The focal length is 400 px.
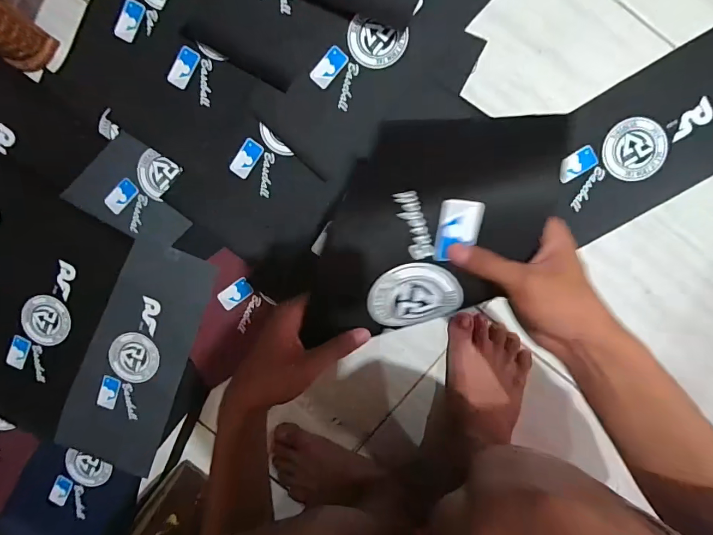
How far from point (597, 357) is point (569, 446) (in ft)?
1.11

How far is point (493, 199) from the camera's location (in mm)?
544

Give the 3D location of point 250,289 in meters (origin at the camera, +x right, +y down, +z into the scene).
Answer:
(-0.157, 0.032, 0.576)

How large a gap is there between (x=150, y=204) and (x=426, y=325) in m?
0.43

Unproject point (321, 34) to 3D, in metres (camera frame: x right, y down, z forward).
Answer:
(-0.048, -0.306, 0.526)

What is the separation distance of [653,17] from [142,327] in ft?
2.62

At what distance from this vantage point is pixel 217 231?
22.06 inches

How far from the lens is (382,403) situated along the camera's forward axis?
0.60 metres

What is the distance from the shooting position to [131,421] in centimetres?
60.2

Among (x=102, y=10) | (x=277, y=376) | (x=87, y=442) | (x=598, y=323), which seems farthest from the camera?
(x=87, y=442)

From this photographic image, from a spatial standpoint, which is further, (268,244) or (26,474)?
(26,474)

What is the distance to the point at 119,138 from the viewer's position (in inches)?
21.55

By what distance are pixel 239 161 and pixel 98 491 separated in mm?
577

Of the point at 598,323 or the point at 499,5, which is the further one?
the point at 499,5

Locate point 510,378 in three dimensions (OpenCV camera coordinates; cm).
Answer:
(20.5, 15.0, 56.0)

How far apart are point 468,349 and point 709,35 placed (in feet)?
1.57

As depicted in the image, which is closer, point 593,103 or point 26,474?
point 593,103

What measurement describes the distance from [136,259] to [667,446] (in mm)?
628

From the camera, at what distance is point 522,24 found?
1.703 feet

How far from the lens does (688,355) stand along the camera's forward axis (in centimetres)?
57.0

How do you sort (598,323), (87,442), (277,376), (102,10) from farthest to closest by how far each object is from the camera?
(87,442) > (102,10) > (277,376) > (598,323)

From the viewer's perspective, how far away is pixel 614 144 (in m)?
0.54

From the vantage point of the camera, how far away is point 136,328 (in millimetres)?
585
